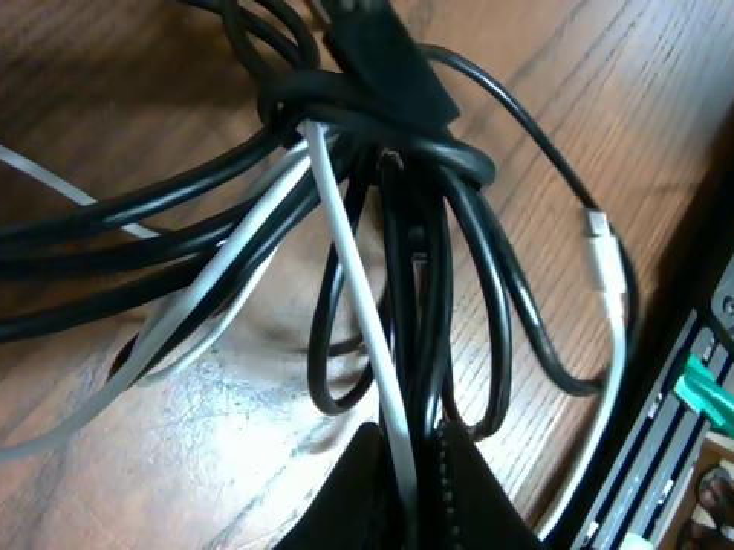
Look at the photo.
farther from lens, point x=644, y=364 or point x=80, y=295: Point x=644, y=364.
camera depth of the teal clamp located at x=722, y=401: 23.3cm.
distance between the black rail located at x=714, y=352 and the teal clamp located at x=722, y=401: 3.0cm.
